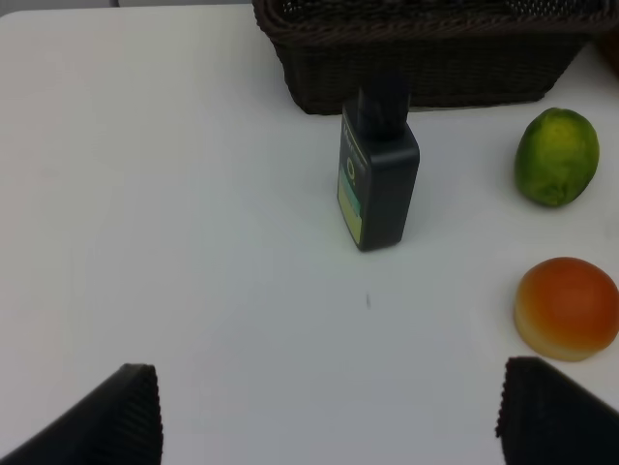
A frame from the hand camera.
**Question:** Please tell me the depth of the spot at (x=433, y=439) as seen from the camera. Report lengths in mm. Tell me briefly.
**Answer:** It's roughly 355 mm from the lens.

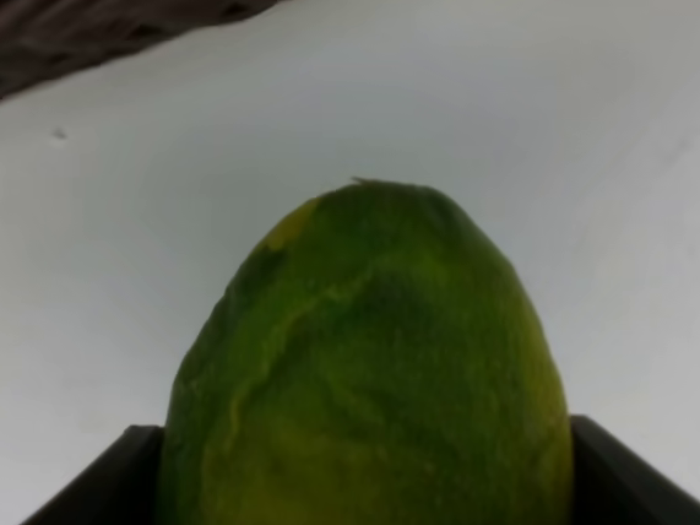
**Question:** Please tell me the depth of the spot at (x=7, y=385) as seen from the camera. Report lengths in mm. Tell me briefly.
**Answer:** It's roughly 174 mm from the lens.

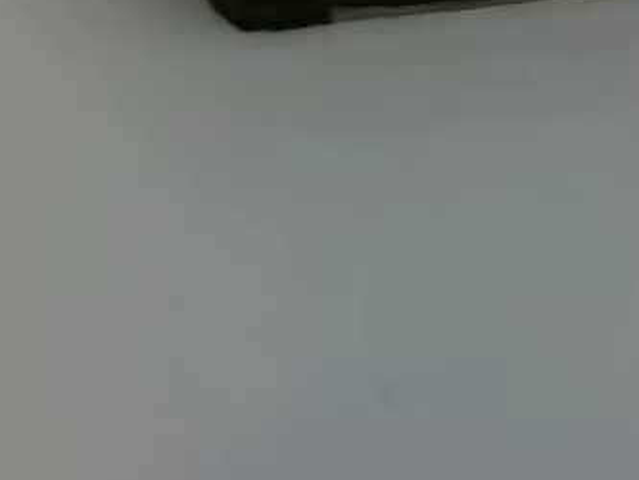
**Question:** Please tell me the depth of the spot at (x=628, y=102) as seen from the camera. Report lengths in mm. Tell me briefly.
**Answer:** It's roughly 496 mm from the lens.

